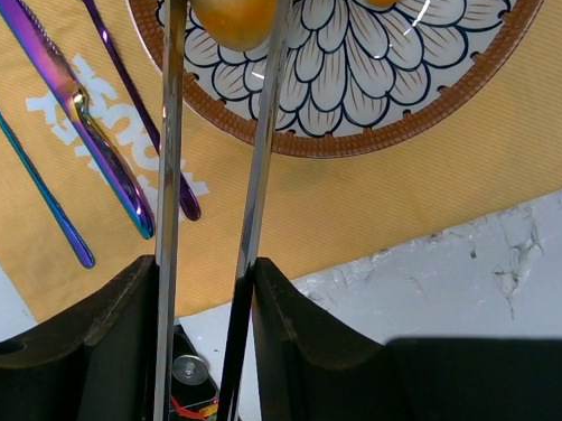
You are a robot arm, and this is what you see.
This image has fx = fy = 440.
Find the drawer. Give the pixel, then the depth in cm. This photo doesn't show any drawer.
Where in the image can you see the flower-patterned plate? (x=394, y=86)
